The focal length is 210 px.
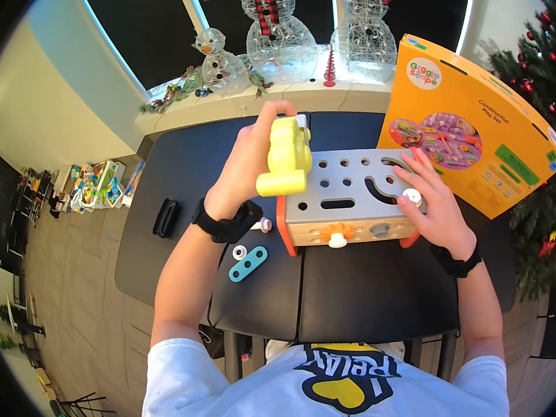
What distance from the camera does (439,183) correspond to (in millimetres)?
256

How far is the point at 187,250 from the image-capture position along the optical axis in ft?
0.878

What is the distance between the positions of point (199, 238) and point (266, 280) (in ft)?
0.765

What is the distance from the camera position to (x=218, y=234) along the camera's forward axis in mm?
267

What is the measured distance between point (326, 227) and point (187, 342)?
268 mm

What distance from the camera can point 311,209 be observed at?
0.314m

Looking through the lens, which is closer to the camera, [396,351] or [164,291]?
[164,291]

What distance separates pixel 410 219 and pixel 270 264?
30.0cm

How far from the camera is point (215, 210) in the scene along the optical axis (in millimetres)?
255

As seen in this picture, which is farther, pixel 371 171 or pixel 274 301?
pixel 274 301

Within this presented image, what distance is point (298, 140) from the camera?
210mm

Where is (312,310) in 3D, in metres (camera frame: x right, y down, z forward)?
(0.067, 0.207, 0.392)

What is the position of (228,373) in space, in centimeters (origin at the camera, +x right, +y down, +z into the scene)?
(-13.1, 41.1, 40.5)

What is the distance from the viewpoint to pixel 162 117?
4.787 ft

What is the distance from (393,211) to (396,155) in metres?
0.105

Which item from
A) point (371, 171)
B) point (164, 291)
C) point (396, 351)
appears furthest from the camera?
point (396, 351)

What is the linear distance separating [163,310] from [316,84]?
138.4cm

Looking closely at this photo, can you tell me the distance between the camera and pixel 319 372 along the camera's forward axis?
25.5 centimetres

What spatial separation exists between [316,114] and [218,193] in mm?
466

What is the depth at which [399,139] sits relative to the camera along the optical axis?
0.417 m

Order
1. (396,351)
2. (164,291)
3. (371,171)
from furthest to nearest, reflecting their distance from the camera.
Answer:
1. (396,351)
2. (371,171)
3. (164,291)

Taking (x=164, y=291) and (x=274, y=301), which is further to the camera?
(x=274, y=301)

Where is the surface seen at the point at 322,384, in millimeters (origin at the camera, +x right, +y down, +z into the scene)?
(58, 253, 223)
